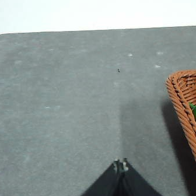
[INFO] the wicker basket at (192, 121) distance to camera: 244 millimetres
[INFO] the point at (149, 80) distance to camera: 465 millimetres
[INFO] the point at (0, 39) distance to camera: 725 millimetres
